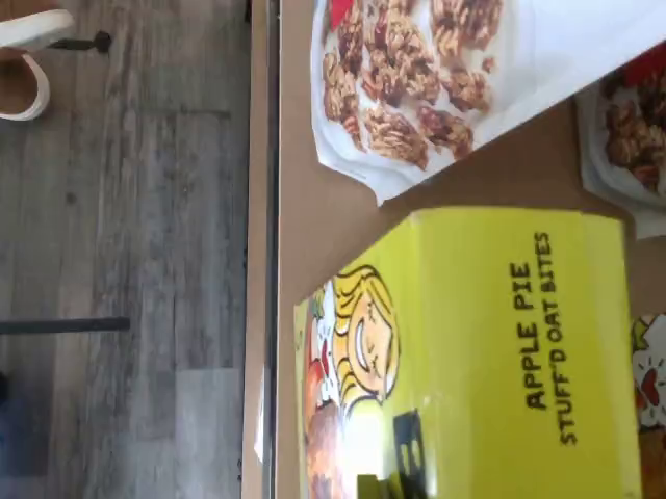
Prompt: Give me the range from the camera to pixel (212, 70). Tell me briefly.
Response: It's 41.9 inches away.

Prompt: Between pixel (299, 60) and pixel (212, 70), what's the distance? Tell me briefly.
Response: Looks like 32.4 inches.

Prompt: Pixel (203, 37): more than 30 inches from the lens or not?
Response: yes

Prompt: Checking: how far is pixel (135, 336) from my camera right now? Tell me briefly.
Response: It's about 37.3 inches away.

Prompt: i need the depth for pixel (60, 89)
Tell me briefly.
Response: Approximately 39.9 inches.

